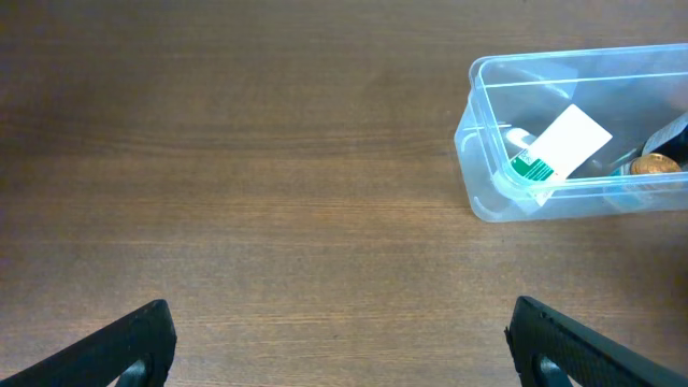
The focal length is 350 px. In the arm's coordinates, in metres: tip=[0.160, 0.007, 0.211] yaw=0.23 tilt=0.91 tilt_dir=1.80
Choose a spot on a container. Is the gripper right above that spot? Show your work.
Container: at (625, 84)
Where the gripper would land: (341, 348)
Offset right in the image ≈ 0.287 m
Offset up in the image ≈ 0.246 m
Image right, in the arm's axes = (cos(yaw), sin(yaw)) = (cos(0.23), sin(0.23)) = (0.974, 0.228)
Image up, in the arm's axes = (-sin(yaw), cos(yaw)) = (-0.228, 0.974)
Move = offset right × image right + offset up × image up = 0.287 × (0.974, 0.228) + 0.246 × (-0.228, 0.974) = (0.223, 0.305) m
Target = tip + move = (0.160, 0.007) + (0.223, 0.305) = (0.383, 0.312) m
Length of the move = √(0.223² + 0.305²) = 0.378 m
Lined up (within 0.02 m)? 0.378 ≥ 0.02, so no
